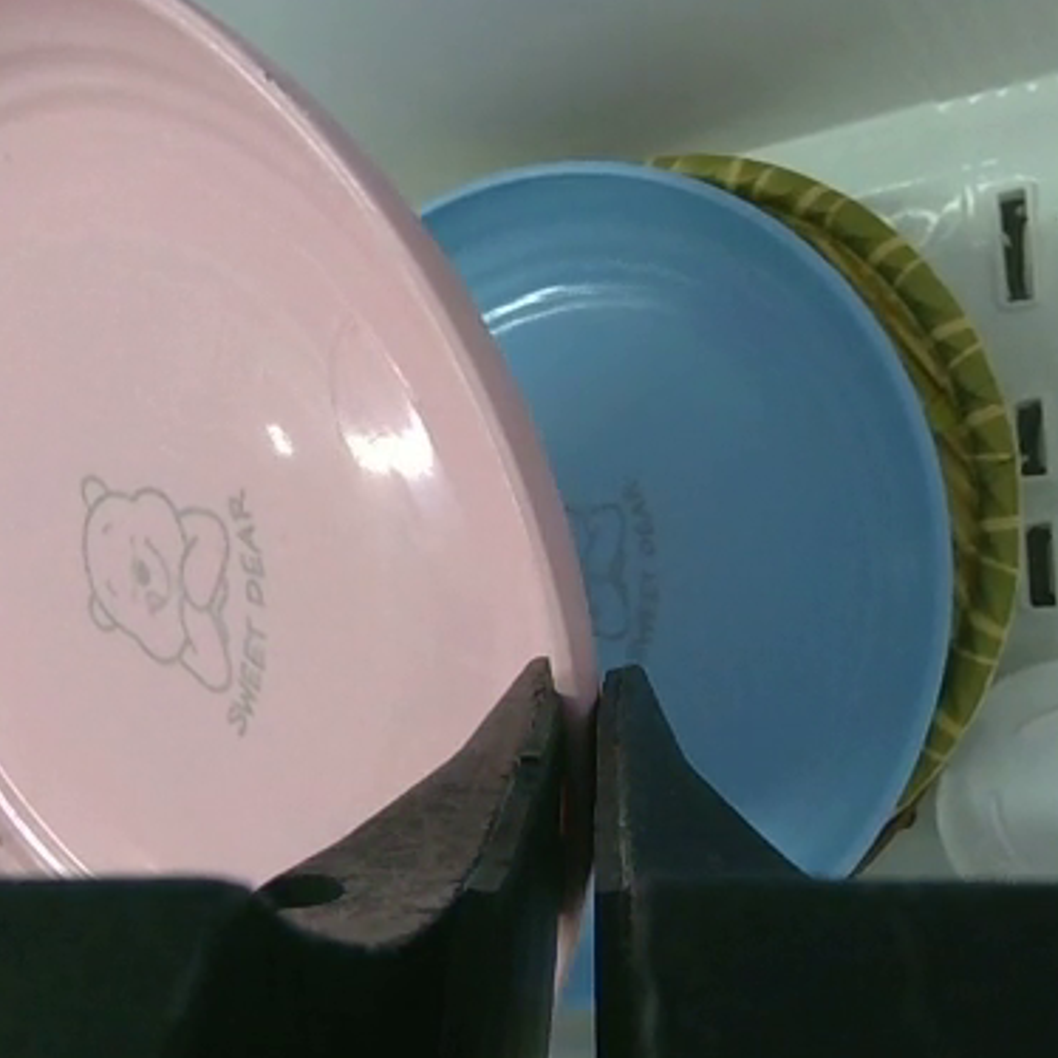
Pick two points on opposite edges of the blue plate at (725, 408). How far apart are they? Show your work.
True span ≈ 15.9 cm
Edge pixels: (615, 165), (875, 832)
Apparent span = √((875 − 615)² + (832 − 165)²) = 716 px
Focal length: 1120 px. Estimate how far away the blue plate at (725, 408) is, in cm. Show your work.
Distance = focal length × true span / apparent span = 1120 × 15.9 / 716 = 24.9 cm
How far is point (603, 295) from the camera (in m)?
0.28
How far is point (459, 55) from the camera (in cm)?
27.2
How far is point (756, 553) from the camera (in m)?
0.26
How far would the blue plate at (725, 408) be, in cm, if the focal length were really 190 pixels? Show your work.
Distance = focal length × true span / apparent span = 190 × 15.9 / 716 = 4.2 cm
